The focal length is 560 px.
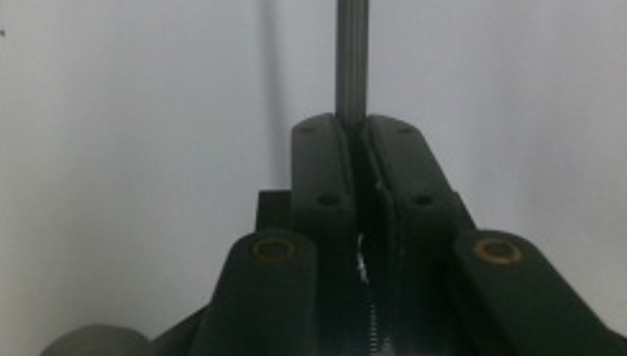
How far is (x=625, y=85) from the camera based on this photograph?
185 mm

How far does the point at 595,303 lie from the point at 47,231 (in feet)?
0.592

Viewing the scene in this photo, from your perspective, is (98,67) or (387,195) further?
(98,67)

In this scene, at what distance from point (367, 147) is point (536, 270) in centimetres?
3.6

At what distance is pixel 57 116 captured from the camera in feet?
0.630

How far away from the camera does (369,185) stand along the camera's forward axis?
0.285ft

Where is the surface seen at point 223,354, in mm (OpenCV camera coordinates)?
(-9, 17, 56)

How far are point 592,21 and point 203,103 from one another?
0.136m

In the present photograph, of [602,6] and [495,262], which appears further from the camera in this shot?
[602,6]

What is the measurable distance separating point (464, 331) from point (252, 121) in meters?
0.129

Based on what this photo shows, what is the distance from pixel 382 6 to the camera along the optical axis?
191 millimetres

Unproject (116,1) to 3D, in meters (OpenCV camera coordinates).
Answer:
(-0.071, -0.064, 0.195)

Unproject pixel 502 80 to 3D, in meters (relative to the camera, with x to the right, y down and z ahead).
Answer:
(0.064, -0.033, 0.187)

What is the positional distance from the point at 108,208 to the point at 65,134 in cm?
3.1

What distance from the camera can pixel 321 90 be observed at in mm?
189

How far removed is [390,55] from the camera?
189 millimetres

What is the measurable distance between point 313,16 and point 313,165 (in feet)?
0.387

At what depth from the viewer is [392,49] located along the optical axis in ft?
0.621

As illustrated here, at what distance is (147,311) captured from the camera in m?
0.186

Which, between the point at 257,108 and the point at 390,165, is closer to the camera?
the point at 390,165

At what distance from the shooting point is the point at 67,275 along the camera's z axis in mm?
188
